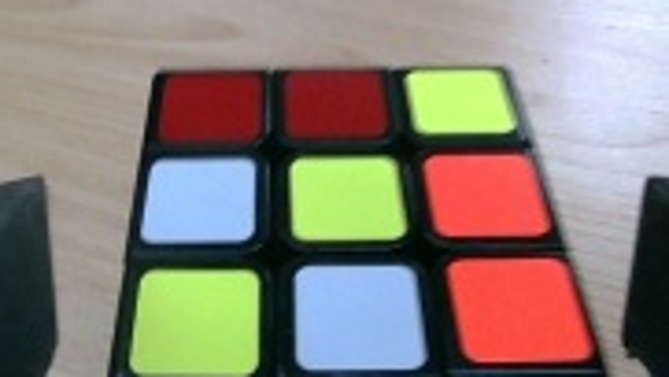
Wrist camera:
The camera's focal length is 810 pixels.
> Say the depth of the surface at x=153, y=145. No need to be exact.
4 inches
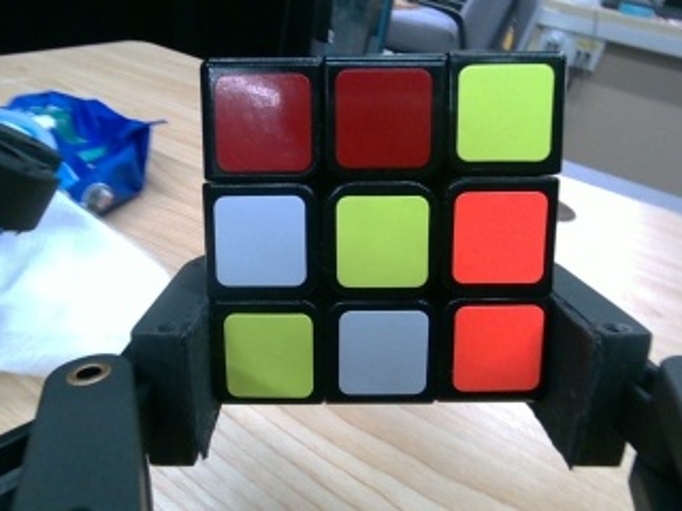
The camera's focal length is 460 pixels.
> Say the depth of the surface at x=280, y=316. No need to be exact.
3 inches
